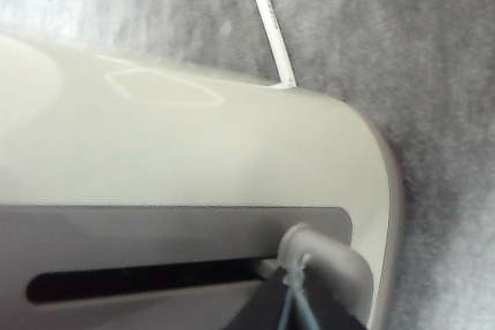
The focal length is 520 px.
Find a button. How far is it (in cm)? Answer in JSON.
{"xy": [318, 258], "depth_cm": 13.8}
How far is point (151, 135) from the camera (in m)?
0.123
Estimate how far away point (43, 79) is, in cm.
11.4
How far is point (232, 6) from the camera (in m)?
0.291
